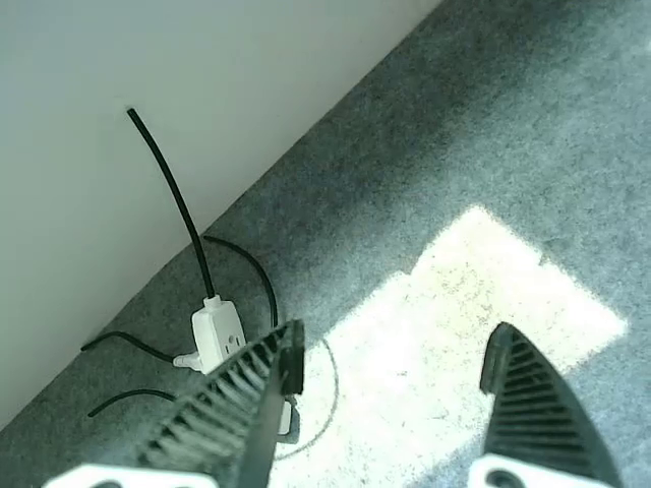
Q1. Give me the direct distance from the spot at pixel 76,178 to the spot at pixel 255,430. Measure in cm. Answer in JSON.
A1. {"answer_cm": 26.6}

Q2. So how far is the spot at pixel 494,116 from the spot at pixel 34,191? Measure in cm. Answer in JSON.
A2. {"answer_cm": 30.1}

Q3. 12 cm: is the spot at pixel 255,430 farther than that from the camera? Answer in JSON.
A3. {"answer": false}

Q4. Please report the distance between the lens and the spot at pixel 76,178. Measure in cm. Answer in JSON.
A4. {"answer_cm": 29.5}

